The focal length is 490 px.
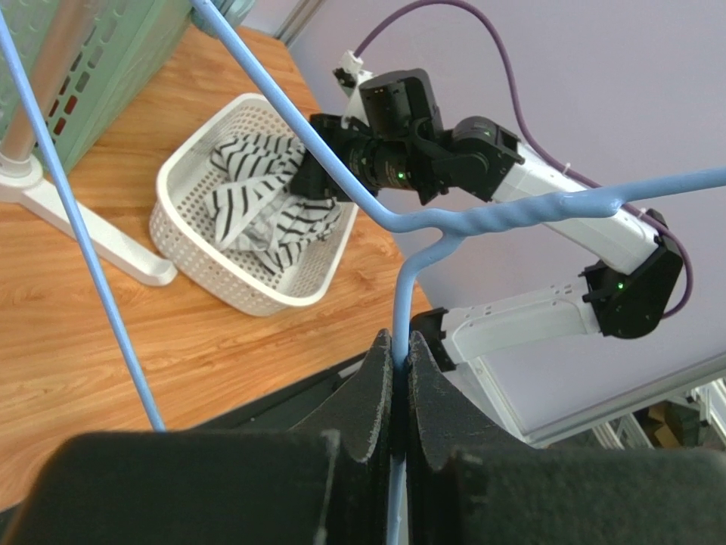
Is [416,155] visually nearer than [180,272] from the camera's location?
Yes

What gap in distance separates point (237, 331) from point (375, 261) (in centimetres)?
34.9

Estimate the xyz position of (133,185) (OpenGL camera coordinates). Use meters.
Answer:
(-0.284, 0.109, -0.635)

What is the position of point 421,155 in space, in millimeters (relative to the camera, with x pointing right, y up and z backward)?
(61, 119, -499)

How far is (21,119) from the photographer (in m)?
0.465

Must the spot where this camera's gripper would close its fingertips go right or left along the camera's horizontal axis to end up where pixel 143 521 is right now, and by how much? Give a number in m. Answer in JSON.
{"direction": "left", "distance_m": 0.025}

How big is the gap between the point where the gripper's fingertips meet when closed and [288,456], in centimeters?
11.7

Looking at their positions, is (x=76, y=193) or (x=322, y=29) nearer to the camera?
(x=76, y=193)

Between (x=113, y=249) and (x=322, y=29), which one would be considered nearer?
(x=113, y=249)

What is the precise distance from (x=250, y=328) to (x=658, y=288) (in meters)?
0.483

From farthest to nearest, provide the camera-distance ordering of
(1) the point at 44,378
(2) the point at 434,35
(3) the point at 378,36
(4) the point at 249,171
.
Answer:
(3) the point at 378,36 → (2) the point at 434,35 → (4) the point at 249,171 → (1) the point at 44,378

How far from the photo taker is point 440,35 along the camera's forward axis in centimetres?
92.3

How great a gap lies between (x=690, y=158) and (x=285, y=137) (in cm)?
63.9

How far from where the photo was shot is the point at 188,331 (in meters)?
0.580

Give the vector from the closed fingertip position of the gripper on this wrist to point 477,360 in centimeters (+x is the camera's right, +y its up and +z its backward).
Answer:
(21.5, -15.3, -80.3)

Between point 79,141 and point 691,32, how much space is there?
82.5 cm

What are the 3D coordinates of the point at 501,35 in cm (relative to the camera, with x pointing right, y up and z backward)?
(24.6, 42.2, -85.5)

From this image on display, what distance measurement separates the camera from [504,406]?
93.1cm

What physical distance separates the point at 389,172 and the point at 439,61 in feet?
1.693

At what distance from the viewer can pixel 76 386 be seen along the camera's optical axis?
1.551ft

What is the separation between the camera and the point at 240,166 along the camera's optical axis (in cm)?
71.9

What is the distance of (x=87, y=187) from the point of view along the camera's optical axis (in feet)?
1.932

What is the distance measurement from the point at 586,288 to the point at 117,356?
515mm

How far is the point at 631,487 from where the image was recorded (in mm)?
30

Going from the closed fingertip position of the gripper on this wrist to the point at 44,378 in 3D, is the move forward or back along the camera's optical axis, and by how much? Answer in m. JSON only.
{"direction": "forward", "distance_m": 0.311}

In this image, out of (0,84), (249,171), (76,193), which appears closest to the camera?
(0,84)

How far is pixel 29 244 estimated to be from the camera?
512 millimetres
